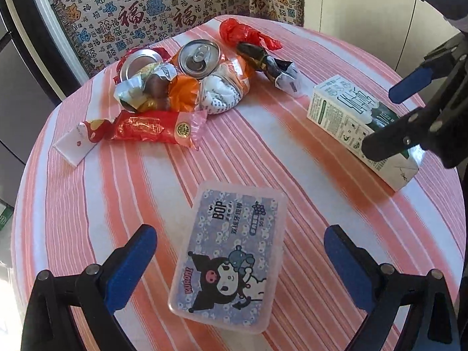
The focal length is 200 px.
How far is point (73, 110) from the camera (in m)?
0.258
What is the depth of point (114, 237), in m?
0.141
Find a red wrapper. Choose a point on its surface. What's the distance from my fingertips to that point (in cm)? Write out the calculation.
Where the fingertips would meet: at (239, 212), depth ≈ 13.1 cm
Red wrapper: at (152, 126), depth ≈ 18.4 cm
Forward = object depth - fingertip depth = 18.4 - 13.1 = 5.3 cm
Right of the fingertips ≈ -8.5 cm
Down from the fingertips ≈ -6.7 cm
Distance = √(forward² + right² + down²) = √(5.3² + (-8.5)² + (-6.7)²) = 12.1 cm
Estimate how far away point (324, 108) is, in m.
0.171
